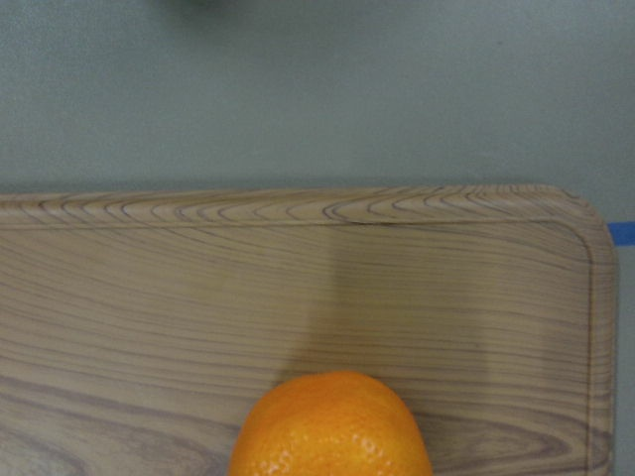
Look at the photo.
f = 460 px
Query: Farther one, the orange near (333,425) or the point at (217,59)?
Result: My answer is the point at (217,59).
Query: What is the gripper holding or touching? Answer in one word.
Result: Nothing
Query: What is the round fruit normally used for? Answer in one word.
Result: Eating
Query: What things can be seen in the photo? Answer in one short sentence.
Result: There is an orange citrus fruit, a wood-grain board or tray, a grey surface, a strip of blue and part of a dark object at the top edge.
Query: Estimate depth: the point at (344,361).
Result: About 186 millimeters.
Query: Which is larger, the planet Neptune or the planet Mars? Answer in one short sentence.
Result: Neptune is larger than Mars.
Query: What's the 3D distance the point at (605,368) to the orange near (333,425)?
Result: I'd say 118 millimeters.
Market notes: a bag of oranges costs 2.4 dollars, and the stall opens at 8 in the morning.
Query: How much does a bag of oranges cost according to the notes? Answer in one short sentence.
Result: A bag of oranges costs 2.4 dollars.
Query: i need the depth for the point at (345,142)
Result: The depth is 197 millimeters.
